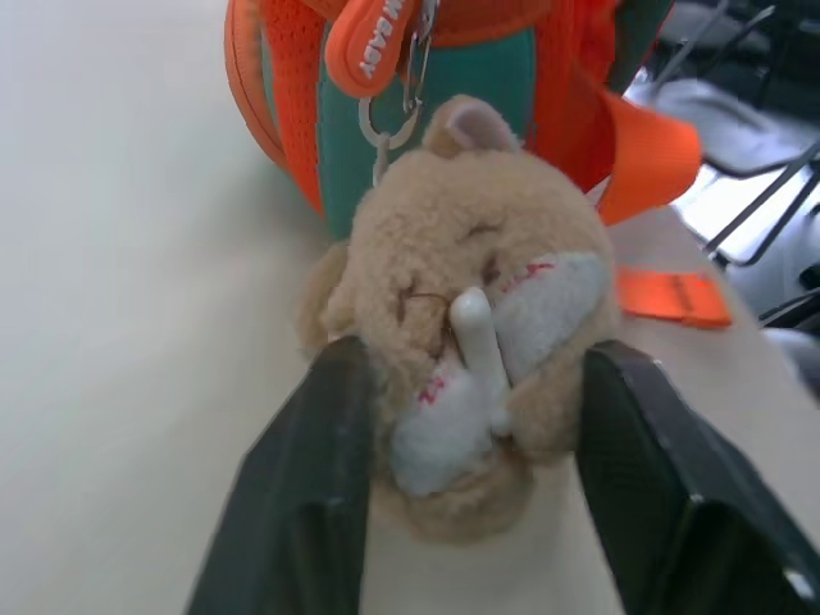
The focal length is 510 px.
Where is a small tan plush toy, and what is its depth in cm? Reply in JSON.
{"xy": [468, 212], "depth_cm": 9.4}
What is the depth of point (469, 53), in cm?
11.5
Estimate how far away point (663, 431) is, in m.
0.065
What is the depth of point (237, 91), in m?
0.166
